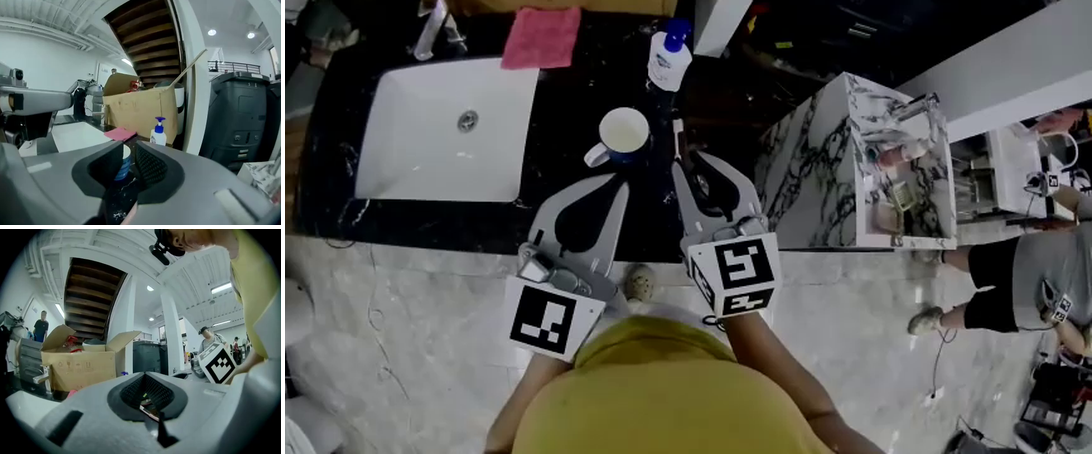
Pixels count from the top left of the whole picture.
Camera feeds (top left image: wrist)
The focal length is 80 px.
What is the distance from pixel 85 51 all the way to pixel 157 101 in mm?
2948

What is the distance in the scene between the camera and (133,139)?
464mm

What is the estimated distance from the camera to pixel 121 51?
222.6 cm

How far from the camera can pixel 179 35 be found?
130.9 centimetres

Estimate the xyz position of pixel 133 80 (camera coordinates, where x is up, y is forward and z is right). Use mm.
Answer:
(360, 901, -78)

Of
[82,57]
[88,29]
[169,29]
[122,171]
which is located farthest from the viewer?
[82,57]

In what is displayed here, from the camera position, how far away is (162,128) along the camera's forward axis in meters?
0.290

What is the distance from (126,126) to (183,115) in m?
1.049

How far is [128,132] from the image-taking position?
0.519 m

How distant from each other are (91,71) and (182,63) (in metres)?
2.718

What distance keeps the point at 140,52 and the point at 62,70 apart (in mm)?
2144

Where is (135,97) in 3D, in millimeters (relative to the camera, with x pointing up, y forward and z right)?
(84, 458, -30)

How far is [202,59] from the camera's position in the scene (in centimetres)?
44.9

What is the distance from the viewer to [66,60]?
1.509 metres

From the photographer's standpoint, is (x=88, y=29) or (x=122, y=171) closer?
(x=122, y=171)

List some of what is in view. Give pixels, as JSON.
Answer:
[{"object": "cup", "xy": [123, 164]}]

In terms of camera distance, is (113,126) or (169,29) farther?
(169,29)

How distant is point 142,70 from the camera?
2162 millimetres
